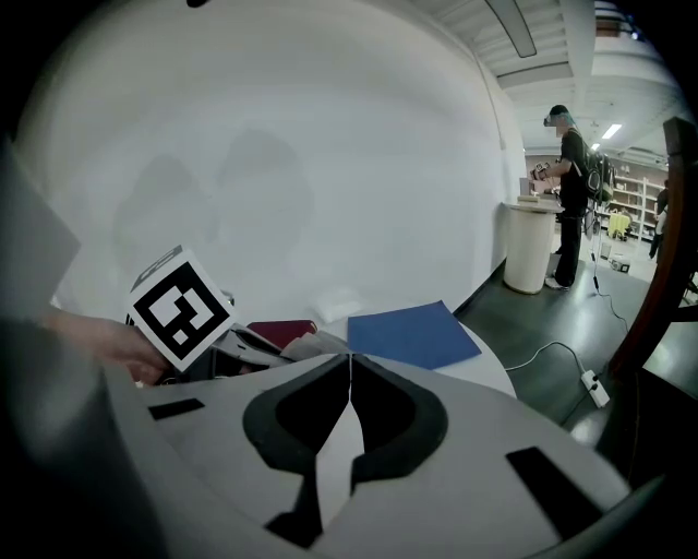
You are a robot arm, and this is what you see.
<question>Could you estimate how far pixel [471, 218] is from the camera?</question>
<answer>About 0.920 metres from the camera.</answer>
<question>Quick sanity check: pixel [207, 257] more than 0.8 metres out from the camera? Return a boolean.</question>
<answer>False</answer>
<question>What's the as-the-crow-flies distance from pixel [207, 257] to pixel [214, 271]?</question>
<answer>Just about 0.042 metres.</answer>
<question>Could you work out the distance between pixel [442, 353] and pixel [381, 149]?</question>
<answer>Estimated: 0.648 metres.</answer>
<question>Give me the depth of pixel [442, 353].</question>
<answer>0.232 metres from the camera.</answer>
